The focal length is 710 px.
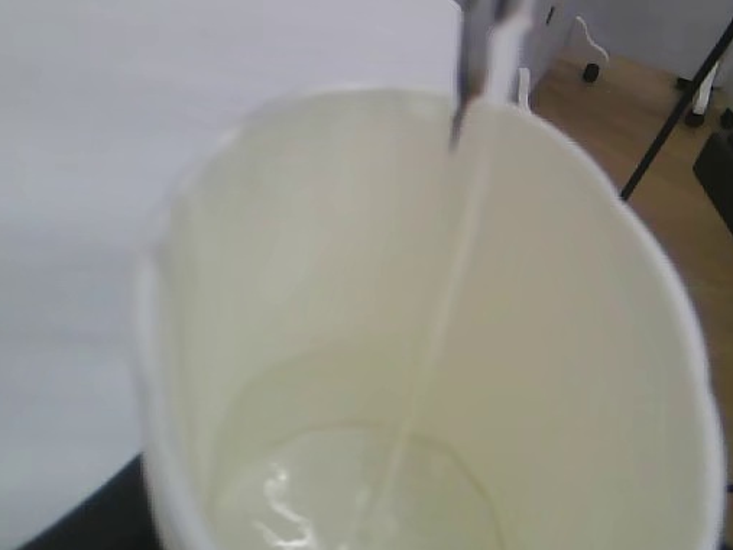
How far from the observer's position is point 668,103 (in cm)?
194.4

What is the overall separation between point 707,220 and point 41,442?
1.71 meters

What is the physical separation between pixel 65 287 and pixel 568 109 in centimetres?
175.4

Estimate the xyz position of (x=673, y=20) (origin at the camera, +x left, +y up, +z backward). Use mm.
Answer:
(-810, 671, -1913)

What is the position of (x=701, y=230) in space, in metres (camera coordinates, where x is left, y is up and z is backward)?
(-0.754, 0.099, -1.624)

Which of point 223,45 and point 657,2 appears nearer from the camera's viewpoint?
point 223,45

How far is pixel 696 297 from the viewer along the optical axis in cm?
145.2

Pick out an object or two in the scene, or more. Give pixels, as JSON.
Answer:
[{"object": "paper cup", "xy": [589, 388]}]

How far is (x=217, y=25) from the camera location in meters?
0.40

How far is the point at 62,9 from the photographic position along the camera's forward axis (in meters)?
0.38

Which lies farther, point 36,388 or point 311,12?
point 311,12

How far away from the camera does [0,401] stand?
0.679ft

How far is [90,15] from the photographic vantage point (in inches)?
15.10

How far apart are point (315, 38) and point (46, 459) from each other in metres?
0.29

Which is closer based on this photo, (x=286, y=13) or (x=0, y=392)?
(x=0, y=392)

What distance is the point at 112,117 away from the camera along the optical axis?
32.0 cm

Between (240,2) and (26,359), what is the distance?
0.936 feet

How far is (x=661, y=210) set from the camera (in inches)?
65.05
